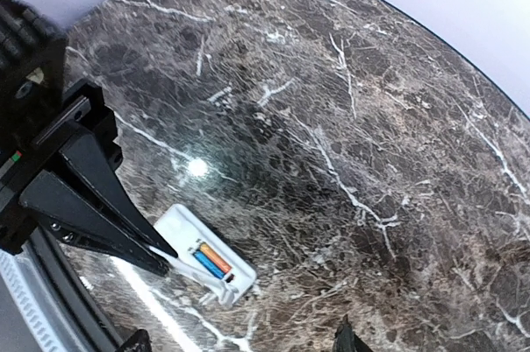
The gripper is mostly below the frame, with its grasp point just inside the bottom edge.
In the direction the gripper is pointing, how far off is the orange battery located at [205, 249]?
8.4 inches
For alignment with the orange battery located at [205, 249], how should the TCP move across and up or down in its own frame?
left 1.6 inches, down 4.5 inches
